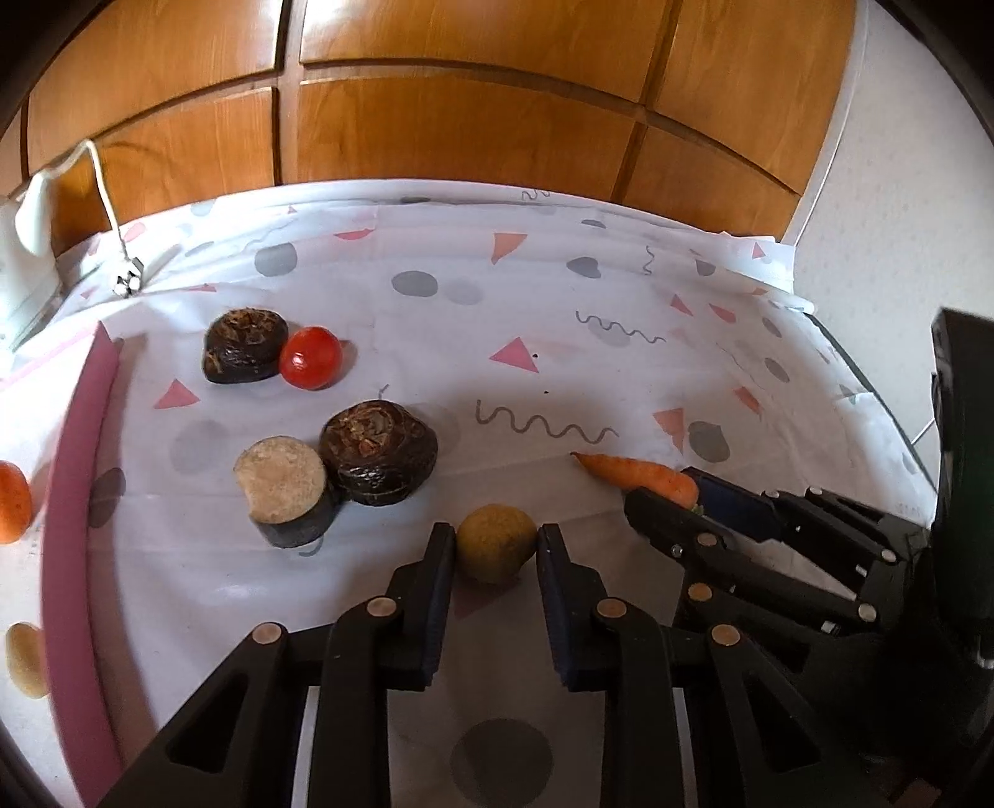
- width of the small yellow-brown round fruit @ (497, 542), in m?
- 0.023m
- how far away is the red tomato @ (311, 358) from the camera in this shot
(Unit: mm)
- 150mm
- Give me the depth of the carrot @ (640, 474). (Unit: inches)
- 5.8in
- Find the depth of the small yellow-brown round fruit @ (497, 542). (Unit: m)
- 0.107m
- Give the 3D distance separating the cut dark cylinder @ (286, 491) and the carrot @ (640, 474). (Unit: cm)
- 13.2cm
